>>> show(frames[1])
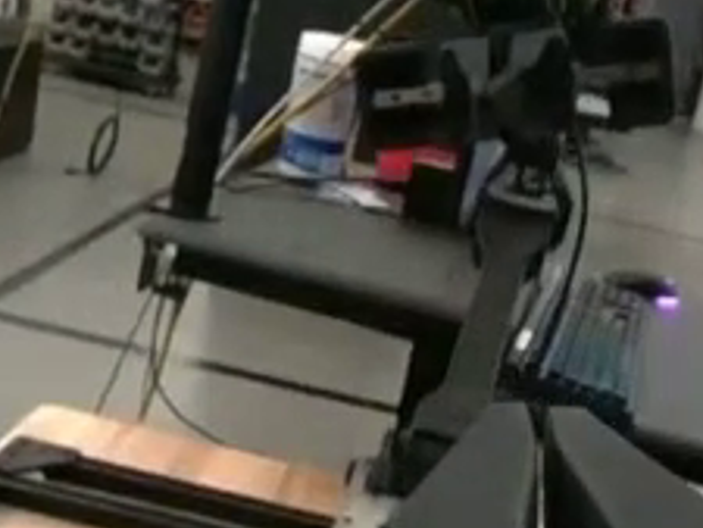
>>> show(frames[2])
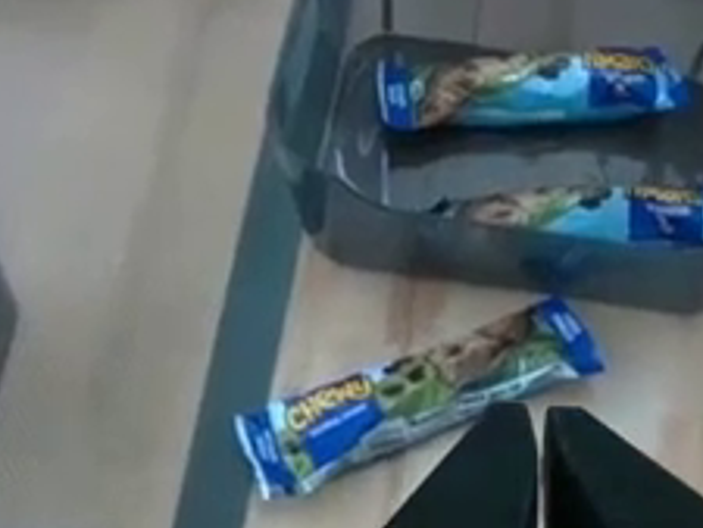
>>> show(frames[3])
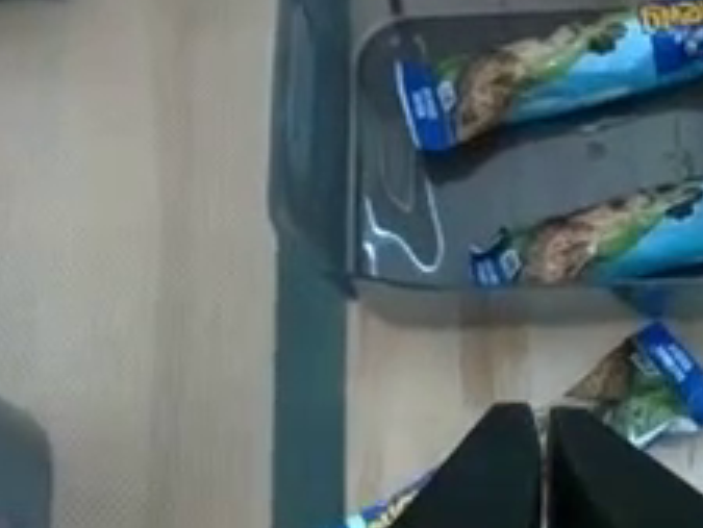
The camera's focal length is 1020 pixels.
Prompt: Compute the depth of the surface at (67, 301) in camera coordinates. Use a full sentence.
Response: Relative to the camera, the surface at (67, 301) sits at a depth of 38 centimeters.

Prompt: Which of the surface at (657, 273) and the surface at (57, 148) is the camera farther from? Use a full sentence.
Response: Given the surface at (657, 273) and the surface at (57, 148), the farther one from the lens is the surface at (57, 148).

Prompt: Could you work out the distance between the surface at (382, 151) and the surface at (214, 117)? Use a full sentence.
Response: Going straight from the surface at (382, 151) to the surface at (214, 117) covers 7 centimeters.

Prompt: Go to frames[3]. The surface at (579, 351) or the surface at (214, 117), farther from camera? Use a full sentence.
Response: Of the surface at (579, 351) and the surface at (214, 117), the camera is farther from the surface at (214, 117).

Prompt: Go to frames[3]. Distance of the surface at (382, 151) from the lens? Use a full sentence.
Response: Seen from the camera, the surface at (382, 151) lies at a depth of 37 centimeters.

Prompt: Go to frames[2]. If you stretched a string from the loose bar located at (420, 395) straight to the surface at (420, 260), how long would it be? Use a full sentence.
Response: The surface at (420, 260) lies at a distance from the loose bar located at (420, 395) of about 6 centimeters.

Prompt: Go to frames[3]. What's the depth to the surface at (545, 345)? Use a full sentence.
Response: The picture puts the surface at (545, 345) at a depth of 34 centimeters.

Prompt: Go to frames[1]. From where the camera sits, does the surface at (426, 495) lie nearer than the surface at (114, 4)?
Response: yes

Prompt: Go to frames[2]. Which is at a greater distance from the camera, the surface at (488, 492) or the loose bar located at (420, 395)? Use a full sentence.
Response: Of the surface at (488, 492) and the loose bar located at (420, 395), the camera is farther from the loose bar located at (420, 395).

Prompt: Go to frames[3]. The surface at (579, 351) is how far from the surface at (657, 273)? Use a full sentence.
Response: In the real scene, the surface at (657, 273) and the surface at (579, 351) are separated by 4 centimeters, point to point.

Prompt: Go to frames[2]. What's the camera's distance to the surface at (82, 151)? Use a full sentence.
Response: Measured from the camera, the surface at (82, 151) is 44 centimeters away.

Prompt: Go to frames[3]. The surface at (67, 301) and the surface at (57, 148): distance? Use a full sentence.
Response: The straight-line distance between the surface at (67, 301) and the surface at (57, 148) is 6 centimeters.

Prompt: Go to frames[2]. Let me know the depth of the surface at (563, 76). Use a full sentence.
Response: From where the picture was taken, the surface at (563, 76) is about 42 centimeters away.

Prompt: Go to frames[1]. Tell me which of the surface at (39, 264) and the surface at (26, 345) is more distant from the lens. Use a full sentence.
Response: Of the surface at (39, 264) and the surface at (26, 345), the one sitting further away is the surface at (39, 264).

